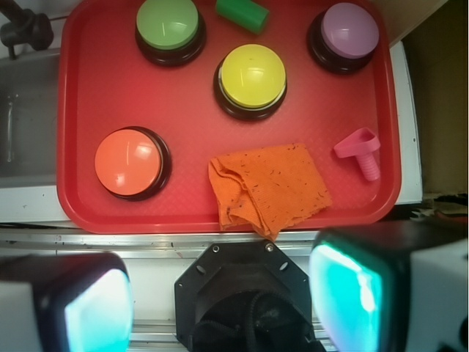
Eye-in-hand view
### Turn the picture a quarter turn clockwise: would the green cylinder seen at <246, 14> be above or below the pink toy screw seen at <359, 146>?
Above.

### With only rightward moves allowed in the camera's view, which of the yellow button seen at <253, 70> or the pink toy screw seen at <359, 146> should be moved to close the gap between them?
The yellow button.

